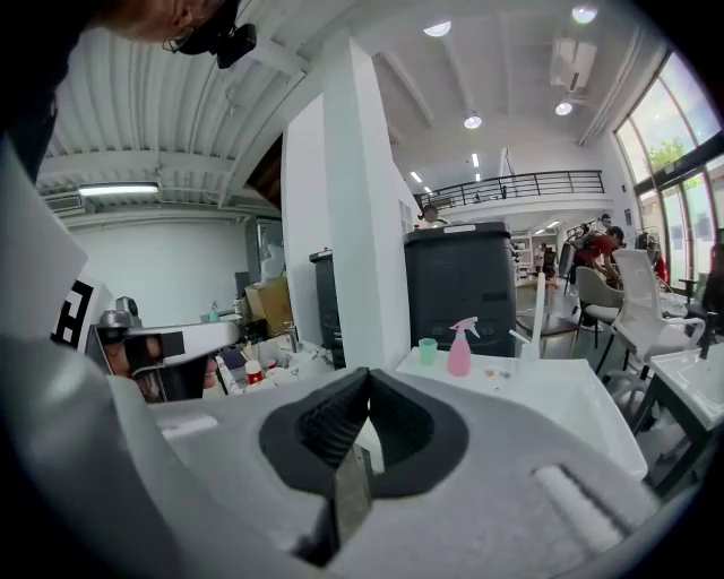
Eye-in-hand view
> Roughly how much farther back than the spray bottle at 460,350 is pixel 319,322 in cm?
about 91.3 centimetres
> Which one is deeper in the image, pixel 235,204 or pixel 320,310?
pixel 235,204
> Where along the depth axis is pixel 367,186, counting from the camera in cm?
about 54.2 centimetres
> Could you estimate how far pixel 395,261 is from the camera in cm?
about 67.9 centimetres
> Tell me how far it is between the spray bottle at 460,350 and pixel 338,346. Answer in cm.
about 90.2 centimetres
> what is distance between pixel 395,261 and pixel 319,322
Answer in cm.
about 101.7 centimetres
